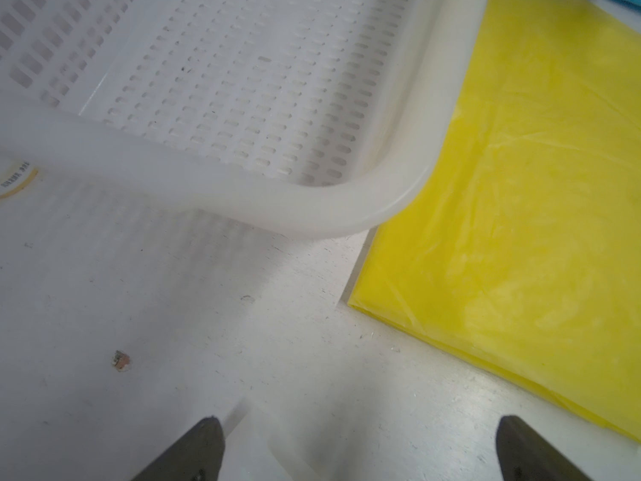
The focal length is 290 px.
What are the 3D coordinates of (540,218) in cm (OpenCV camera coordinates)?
(13.8, -1.2, 17.4)

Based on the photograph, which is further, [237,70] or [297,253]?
[237,70]

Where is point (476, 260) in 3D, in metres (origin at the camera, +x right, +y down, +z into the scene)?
(0.094, 0.012, 0.167)

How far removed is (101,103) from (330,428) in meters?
0.258

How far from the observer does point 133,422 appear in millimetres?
154

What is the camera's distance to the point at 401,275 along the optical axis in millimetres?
168

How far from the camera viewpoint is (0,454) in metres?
0.151

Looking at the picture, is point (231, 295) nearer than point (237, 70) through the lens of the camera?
Yes

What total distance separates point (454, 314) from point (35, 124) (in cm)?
19.9

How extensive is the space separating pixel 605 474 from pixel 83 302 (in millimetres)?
306

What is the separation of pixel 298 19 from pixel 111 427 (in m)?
0.287

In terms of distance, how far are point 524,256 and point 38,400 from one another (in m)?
0.284

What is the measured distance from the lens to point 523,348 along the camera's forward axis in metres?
0.155

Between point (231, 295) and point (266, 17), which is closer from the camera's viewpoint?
point (231, 295)

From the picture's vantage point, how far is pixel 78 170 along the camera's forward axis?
103 millimetres

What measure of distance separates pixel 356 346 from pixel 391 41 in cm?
21.7

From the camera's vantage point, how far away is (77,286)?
176 mm

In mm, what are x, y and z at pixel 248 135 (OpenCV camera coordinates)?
(-50, -68, 205)

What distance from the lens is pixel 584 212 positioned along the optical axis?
17.5 cm

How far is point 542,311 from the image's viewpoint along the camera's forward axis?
159 mm

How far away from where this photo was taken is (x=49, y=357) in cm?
16.5
